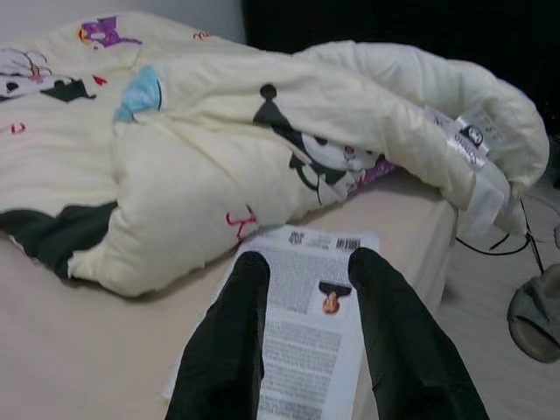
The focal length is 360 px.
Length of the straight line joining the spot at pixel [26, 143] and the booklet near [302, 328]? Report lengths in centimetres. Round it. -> 42 cm
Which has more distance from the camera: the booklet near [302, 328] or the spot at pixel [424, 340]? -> the booklet near [302, 328]
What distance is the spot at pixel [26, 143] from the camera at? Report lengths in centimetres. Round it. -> 46 cm
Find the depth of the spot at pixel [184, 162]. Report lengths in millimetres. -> 320 mm
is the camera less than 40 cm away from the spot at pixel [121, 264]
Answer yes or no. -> yes
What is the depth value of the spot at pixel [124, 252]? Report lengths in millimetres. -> 303 mm
